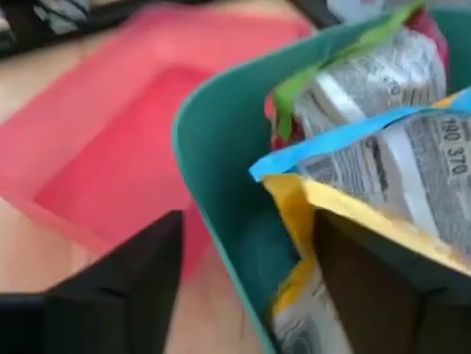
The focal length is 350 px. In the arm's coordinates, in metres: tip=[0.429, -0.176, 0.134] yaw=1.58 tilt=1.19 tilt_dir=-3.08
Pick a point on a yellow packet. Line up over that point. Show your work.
Yellow packet: pixel (299, 213)
Going straight down, the gripper lands at: (257, 297)
Gap right in the picture: about 0.016 m
Gap up in the picture: about 0.001 m
Picture right, in the arm's axes = (cos(yaw), sin(yaw)) = (cos(1.58), sin(1.58)) = (-0.009, 1.000)
Picture up, in the arm's axes = (-sin(yaw), cos(yaw)) = (-1.000, -0.009)
Move = gap right * picture right + gap up * picture up = 0.016 * (-0.009, 1.000) + 0.001 * (-1.000, -0.009) = (-0.001, 0.016) m
Goal = tip + move = (0.429, -0.176) + (-0.001, 0.016) = (0.428, -0.160) m
Distance to move = sqrt((-0.001)^2 + 0.016^2) = 0.016 m
Lined up before moving (within 0.02 m)? 0.016 < 0.02, so yes
